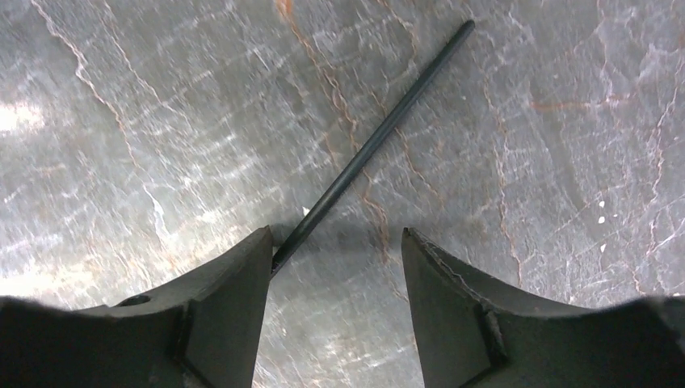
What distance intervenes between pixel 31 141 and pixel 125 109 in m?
0.043

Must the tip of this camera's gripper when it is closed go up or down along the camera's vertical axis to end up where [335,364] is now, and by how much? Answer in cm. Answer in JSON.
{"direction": "down", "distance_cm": 6.5}

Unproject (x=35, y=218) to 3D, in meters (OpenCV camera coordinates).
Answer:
(-0.133, 0.010, 0.151)

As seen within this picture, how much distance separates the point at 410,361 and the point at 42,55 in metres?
0.207

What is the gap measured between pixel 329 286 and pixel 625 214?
0.138 metres

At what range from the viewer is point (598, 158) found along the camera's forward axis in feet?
0.496

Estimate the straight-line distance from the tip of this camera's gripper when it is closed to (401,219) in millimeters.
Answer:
30

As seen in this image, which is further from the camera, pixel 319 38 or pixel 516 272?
pixel 516 272

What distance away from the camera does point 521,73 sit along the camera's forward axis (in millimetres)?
144

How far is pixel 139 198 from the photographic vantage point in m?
0.150

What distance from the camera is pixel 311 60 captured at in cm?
14.1

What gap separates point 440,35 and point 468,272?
0.097 m

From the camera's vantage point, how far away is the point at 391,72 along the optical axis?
0.142 m

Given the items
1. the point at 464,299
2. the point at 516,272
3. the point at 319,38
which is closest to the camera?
the point at 464,299

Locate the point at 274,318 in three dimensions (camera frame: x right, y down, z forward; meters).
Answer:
(-0.031, 0.057, 0.162)

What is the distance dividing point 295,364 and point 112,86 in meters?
0.147

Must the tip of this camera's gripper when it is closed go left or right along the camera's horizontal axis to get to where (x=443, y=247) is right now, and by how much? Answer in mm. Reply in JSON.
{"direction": "right", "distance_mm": 48}

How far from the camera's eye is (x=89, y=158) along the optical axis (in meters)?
0.146

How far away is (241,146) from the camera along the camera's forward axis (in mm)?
147

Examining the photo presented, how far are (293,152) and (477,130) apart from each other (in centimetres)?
7.9

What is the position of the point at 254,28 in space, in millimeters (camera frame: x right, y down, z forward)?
(-34, -66, 138)

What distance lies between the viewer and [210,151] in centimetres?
14.7

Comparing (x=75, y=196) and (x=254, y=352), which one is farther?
(x=75, y=196)

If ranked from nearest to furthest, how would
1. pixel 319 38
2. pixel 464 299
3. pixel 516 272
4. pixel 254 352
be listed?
pixel 464 299
pixel 254 352
pixel 319 38
pixel 516 272

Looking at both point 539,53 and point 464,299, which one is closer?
point 464,299

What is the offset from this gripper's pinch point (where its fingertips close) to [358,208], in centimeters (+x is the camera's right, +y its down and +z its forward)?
(0.9, -1.1, 0.4)

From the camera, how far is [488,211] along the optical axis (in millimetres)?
155
